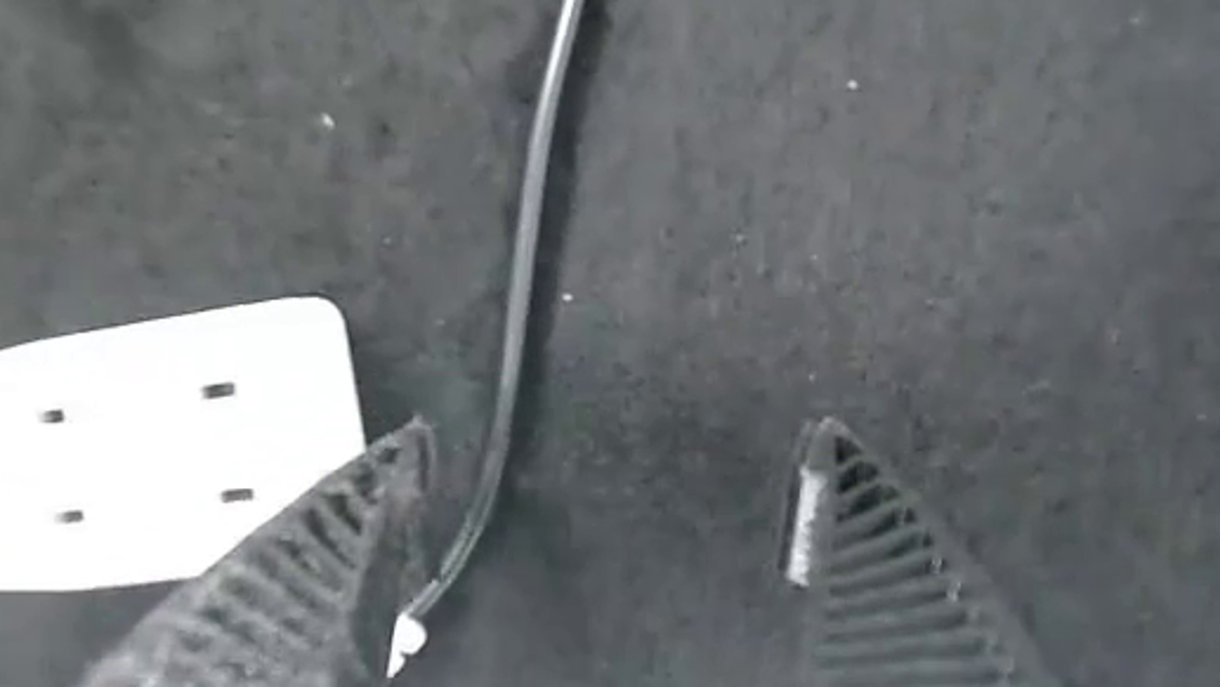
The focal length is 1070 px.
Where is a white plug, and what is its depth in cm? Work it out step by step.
Pixel: (107, 456)
Edges: (116, 330), (160, 578)
Apparent size = sqrt((160 - 116)**2 + (578 - 330)**2) = 252 px
Actual size ~ 3.2 cm
Distance = focal length * actual size / apparent size = 1070 * 3.2 / 252 = 13.6 cm
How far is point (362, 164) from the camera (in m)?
0.14
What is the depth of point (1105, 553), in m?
0.12
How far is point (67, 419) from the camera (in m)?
0.14
